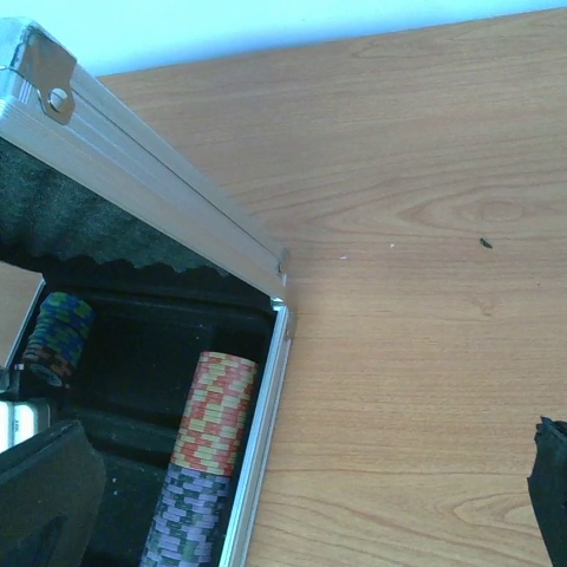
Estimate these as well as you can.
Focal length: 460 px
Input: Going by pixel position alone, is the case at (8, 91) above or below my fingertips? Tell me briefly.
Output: The case at (8, 91) appears above the fingertips in the camera image.
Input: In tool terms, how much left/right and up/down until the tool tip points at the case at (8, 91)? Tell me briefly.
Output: 2.9 in left and 2.6 in up, roughly.
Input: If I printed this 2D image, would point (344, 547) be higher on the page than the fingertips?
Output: Nope.
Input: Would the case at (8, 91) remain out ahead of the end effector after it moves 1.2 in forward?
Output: Yep
